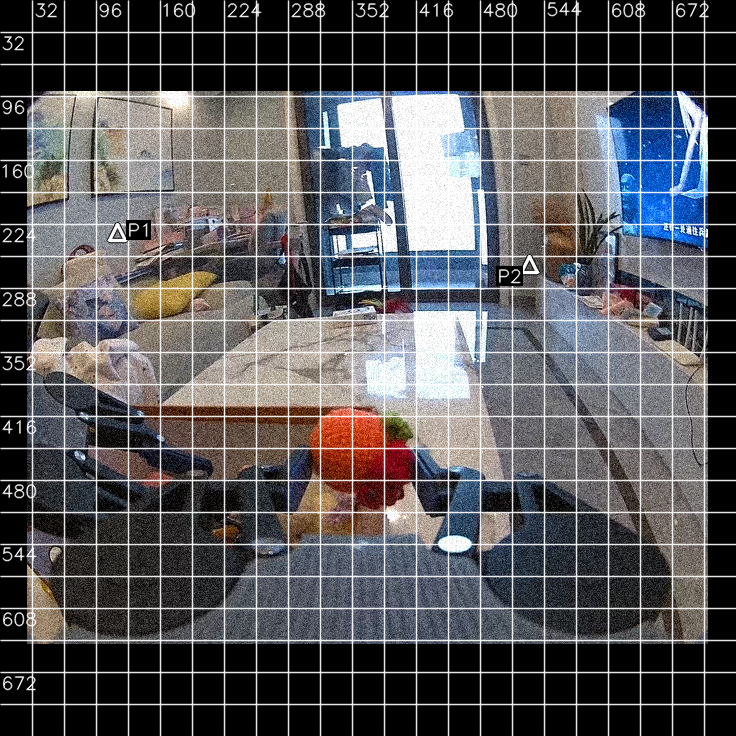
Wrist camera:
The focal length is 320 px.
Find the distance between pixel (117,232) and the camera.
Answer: about 1.42 meters
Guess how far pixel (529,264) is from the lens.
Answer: about 2.25 meters
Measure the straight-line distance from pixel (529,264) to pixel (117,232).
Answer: about 3.04 meters
